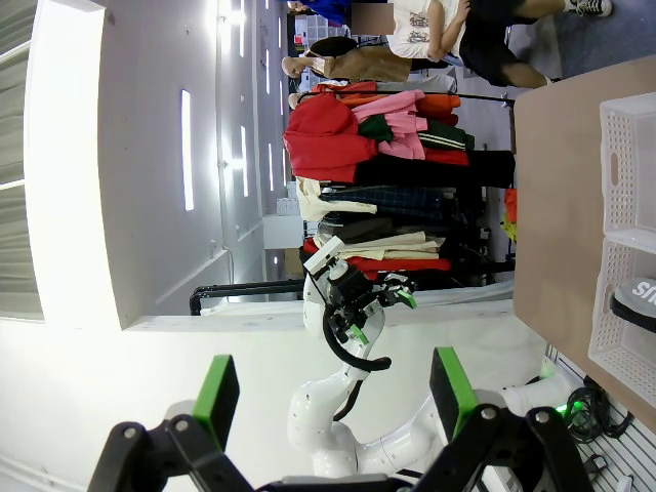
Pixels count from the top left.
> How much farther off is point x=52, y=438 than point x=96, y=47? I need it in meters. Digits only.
0.55
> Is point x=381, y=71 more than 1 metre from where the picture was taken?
yes
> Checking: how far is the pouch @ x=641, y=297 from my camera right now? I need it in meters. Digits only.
0.41
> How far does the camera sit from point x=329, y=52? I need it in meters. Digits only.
2.60
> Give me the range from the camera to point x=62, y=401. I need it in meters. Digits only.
1.98
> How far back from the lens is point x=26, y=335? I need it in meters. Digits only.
1.88
